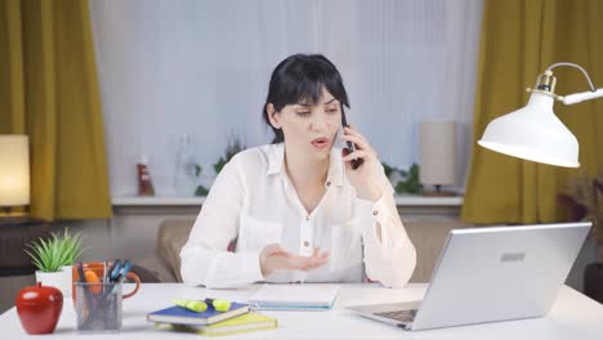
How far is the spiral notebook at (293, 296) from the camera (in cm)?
226.8
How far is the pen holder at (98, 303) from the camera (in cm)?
204.5
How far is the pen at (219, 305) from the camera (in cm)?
209.9
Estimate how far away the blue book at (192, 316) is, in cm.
205.6
